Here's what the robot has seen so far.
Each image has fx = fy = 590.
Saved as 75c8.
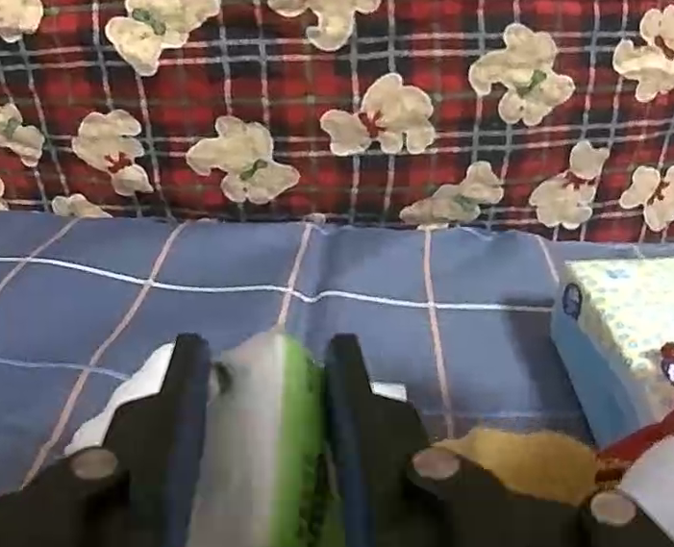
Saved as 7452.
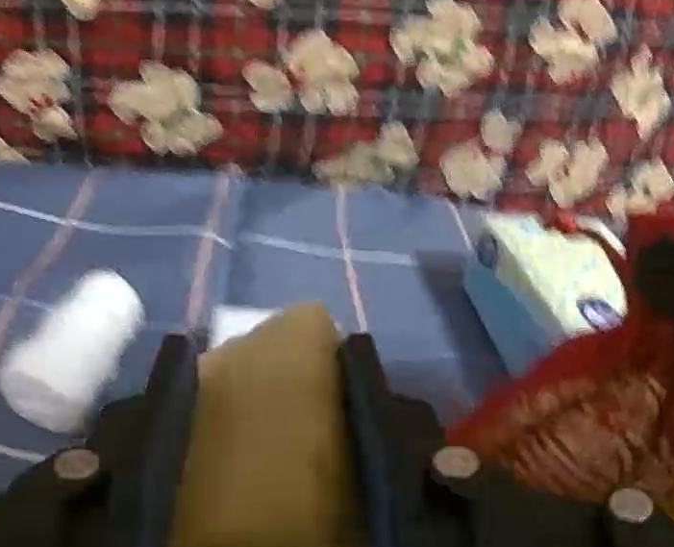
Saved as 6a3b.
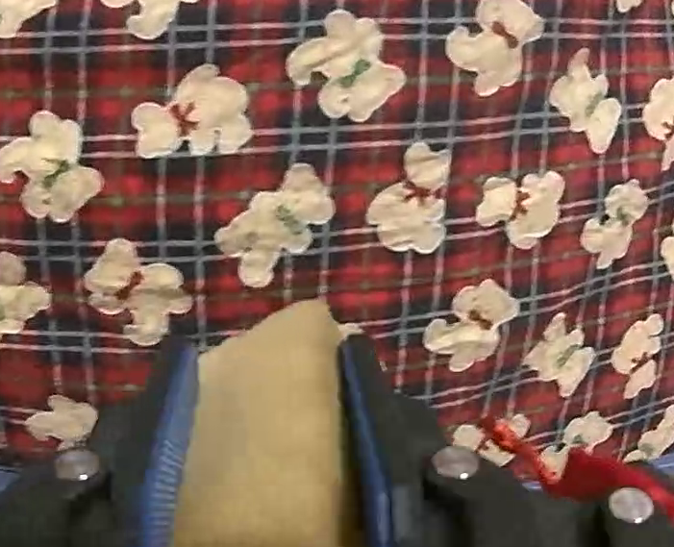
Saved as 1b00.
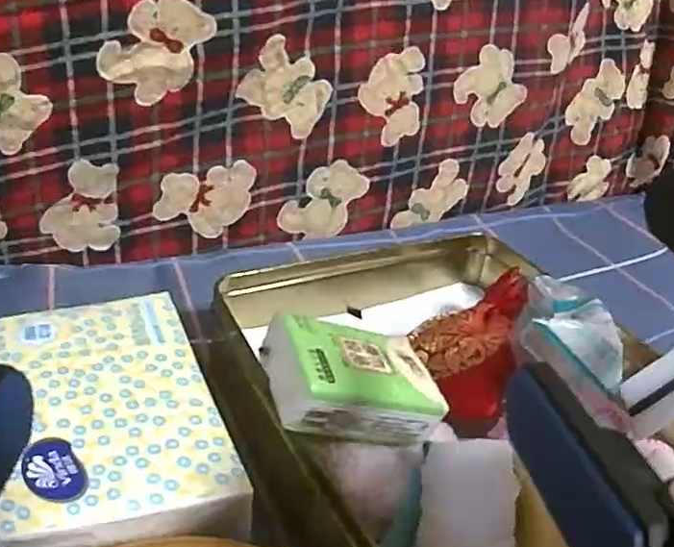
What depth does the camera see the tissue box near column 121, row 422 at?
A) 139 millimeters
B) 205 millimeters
B) 205 millimeters
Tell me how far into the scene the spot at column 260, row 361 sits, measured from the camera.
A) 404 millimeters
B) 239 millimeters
B) 239 millimeters
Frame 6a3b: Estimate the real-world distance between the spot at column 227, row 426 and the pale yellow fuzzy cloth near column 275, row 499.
21 millimeters
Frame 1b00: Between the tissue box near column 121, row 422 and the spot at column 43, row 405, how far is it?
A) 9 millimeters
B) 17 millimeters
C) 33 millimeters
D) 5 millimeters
C) 33 millimeters
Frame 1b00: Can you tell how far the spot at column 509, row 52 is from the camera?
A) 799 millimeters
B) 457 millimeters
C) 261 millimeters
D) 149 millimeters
B) 457 millimeters
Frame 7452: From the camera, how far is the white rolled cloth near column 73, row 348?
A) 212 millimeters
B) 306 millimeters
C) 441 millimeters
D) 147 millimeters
A) 212 millimeters
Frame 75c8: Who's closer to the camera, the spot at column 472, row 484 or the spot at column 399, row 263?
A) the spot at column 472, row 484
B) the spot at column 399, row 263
A) the spot at column 472, row 484
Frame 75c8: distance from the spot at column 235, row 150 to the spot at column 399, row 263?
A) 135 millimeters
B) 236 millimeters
A) 135 millimeters
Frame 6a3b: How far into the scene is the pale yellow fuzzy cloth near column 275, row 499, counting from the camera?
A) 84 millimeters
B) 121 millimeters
A) 84 millimeters
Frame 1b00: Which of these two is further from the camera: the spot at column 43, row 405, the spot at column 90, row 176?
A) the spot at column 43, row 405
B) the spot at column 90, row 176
B) the spot at column 90, row 176
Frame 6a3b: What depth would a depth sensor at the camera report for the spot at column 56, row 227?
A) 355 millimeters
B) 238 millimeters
A) 355 millimeters
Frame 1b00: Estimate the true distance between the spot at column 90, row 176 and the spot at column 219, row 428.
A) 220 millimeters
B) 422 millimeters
A) 220 millimeters
